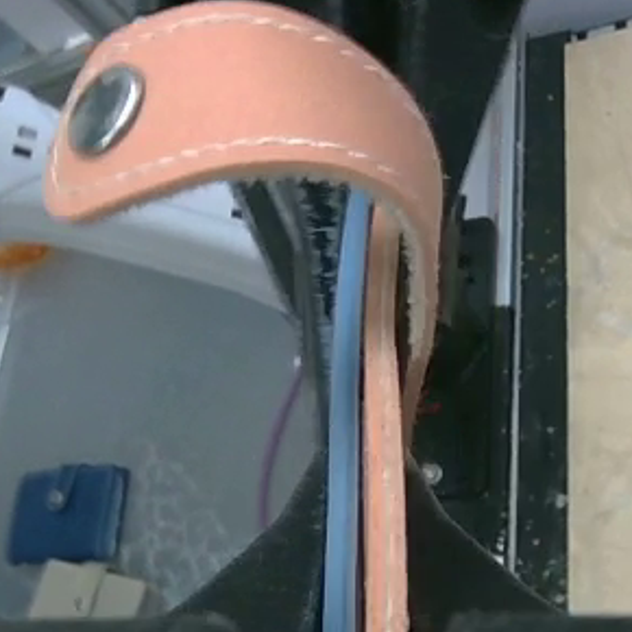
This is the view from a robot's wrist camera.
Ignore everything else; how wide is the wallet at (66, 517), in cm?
8 cm
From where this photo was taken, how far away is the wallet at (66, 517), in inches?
26 in
